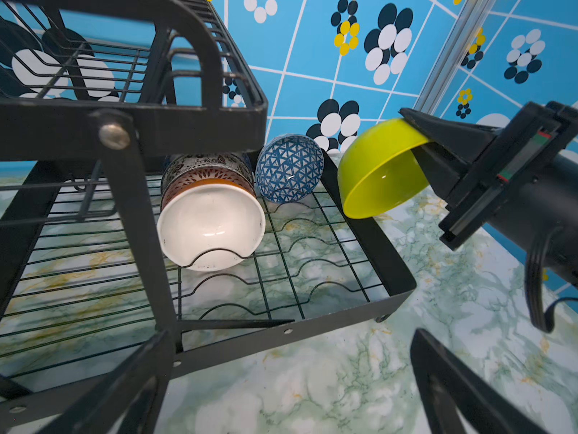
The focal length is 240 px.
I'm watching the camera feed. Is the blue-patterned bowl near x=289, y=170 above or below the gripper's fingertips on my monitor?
above
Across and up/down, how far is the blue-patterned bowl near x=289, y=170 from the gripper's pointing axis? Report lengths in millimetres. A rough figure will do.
right 4 mm, down 54 mm
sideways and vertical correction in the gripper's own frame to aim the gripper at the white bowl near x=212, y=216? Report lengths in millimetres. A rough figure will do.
left 97 mm, down 66 mm
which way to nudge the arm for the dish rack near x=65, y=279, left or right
left
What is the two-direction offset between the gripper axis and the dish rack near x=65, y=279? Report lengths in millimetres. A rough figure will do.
left 254 mm, down 108 mm
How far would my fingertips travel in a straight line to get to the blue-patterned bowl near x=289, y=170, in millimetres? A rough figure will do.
347 mm
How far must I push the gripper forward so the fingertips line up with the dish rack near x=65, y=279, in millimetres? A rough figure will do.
149 mm
